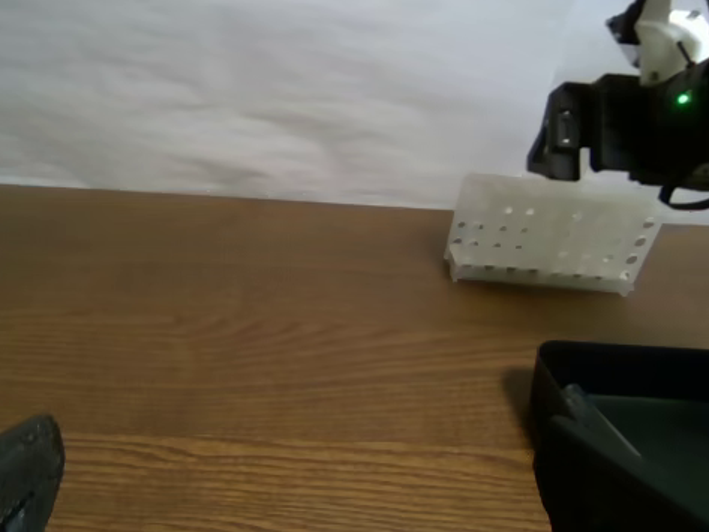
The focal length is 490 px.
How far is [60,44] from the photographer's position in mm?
508

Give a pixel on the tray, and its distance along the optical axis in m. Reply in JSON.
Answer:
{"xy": [666, 400], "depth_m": 0.380}

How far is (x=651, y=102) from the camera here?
32.9 cm

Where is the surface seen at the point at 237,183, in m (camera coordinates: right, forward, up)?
(-0.151, 0.612, 0.106)

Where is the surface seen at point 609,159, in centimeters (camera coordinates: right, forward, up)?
(16.4, 33.6, 6.9)

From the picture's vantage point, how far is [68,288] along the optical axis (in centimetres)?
40.7

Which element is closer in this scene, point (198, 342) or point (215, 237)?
point (198, 342)

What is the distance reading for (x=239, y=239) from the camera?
52.0 centimetres

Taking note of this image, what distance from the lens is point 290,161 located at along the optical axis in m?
0.603

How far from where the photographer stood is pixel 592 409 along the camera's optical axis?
34.8cm

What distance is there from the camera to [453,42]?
553 mm

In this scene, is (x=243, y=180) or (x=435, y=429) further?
(x=243, y=180)

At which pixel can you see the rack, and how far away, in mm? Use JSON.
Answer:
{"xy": [553, 237], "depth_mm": 483}

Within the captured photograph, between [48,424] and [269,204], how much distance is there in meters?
0.533

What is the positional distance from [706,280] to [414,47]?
15.87 inches

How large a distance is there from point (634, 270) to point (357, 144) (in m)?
0.324

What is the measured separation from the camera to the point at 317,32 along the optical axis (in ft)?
1.746

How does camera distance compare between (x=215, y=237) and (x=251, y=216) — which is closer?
(x=215, y=237)

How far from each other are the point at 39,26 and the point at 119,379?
0.427m
